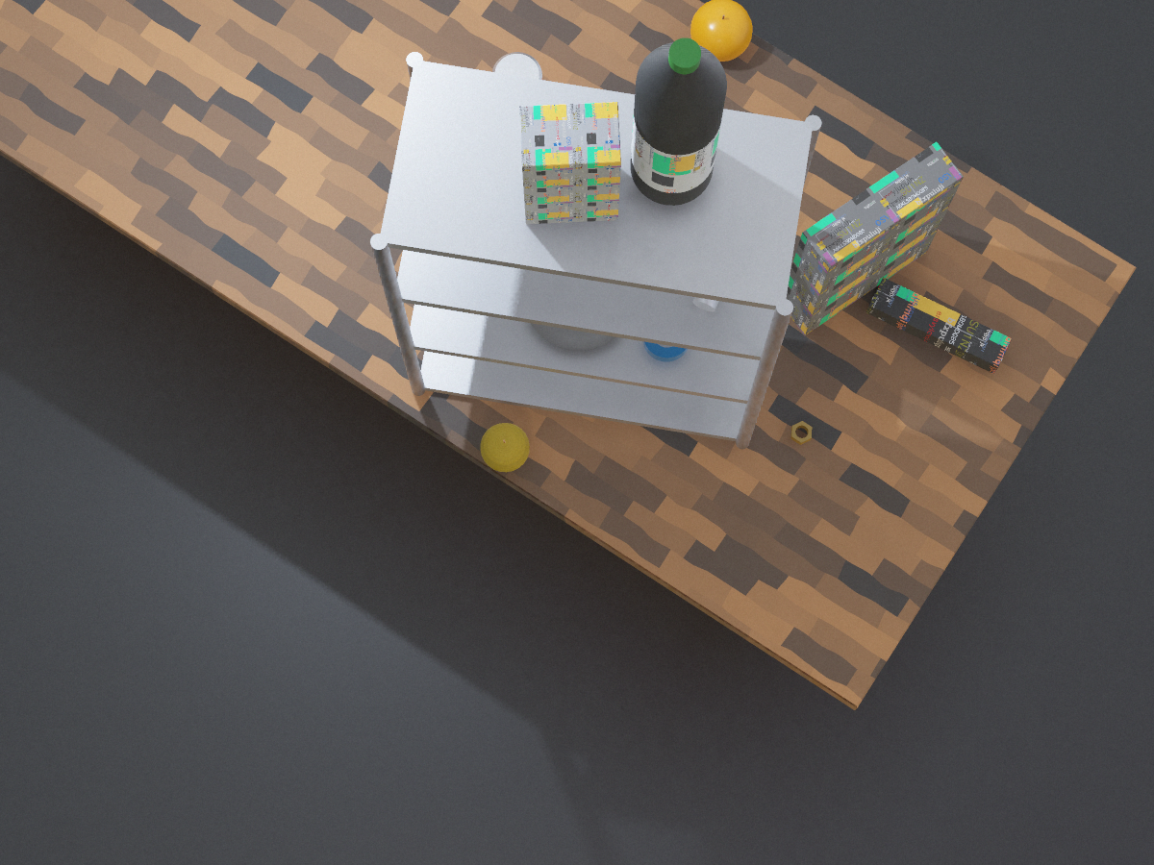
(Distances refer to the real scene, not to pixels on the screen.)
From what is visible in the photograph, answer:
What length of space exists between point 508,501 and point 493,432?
69.1 centimetres

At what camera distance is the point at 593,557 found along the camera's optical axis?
3656 millimetres

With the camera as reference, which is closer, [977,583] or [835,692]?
[835,692]

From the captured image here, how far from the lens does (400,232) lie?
8.029 feet

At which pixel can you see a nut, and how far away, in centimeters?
(796,437), 303.4 centimeters

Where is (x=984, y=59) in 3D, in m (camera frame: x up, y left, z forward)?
(0.619, -0.674, 3.847)

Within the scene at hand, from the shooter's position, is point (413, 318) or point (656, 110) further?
point (413, 318)

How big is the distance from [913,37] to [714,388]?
124.9 cm

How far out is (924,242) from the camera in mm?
3033

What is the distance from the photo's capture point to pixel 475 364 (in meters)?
3.06

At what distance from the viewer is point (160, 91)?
3.16m

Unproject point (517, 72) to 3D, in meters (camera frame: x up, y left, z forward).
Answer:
(0.470, 0.077, 3.034)

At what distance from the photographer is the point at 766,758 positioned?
11.762 feet

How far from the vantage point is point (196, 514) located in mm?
3672

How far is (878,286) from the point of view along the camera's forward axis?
305.9cm

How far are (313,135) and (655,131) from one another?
99.1cm

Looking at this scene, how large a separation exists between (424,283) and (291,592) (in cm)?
111.4

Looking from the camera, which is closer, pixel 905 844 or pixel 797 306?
pixel 797 306
